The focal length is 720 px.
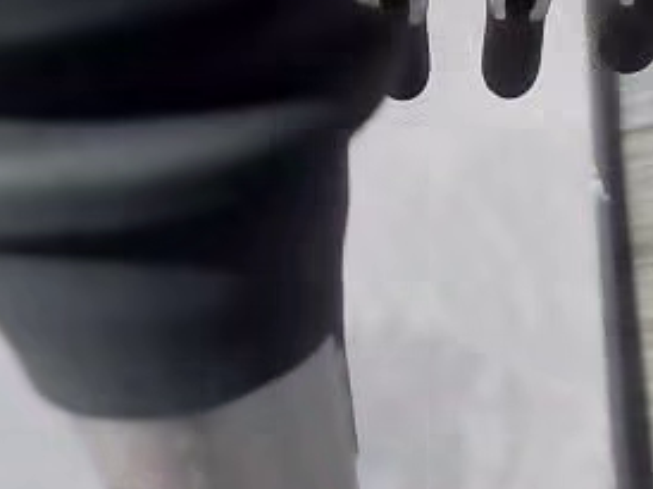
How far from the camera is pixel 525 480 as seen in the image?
49.5 cm

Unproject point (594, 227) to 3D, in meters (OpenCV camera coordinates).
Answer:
(0.245, -0.015, 0.634)

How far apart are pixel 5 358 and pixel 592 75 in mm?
587

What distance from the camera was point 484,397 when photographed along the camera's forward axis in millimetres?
470

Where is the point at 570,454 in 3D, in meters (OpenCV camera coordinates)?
(0.195, 0.168, 0.549)

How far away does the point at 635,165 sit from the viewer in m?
0.674

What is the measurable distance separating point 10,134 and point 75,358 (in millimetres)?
19

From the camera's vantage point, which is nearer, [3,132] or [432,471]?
[3,132]

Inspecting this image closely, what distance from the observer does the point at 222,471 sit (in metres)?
0.070

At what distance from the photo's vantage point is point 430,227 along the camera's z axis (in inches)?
17.72

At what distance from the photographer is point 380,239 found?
41.3 centimetres

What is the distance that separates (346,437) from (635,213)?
0.652m

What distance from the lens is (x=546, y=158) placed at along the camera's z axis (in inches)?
22.87

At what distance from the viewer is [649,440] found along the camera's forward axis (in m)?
0.621

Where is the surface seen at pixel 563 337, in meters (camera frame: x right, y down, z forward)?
(0.193, 0.076, 0.563)

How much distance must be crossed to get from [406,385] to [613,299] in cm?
31.6

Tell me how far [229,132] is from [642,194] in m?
0.689

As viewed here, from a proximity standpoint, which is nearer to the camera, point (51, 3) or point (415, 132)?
point (51, 3)

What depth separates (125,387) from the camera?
6.2 cm

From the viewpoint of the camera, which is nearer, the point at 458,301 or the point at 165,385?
the point at 165,385

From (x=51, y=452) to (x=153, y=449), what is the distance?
0.224 m
